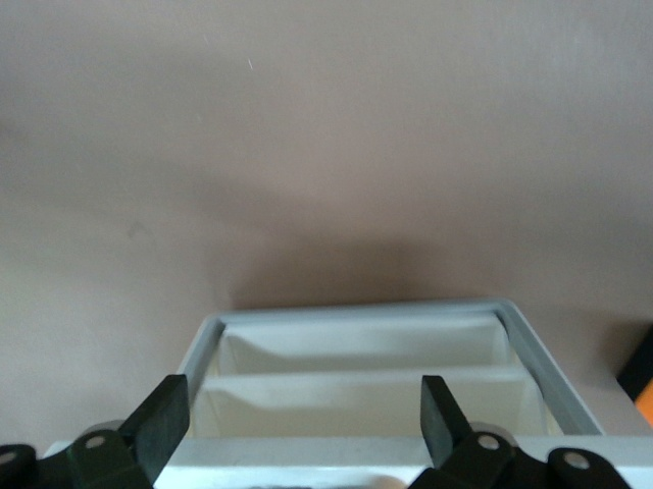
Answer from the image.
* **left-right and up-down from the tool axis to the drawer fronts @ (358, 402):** 0.032 m to the right, then 0.069 m down
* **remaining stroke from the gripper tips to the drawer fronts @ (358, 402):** 0.136 m
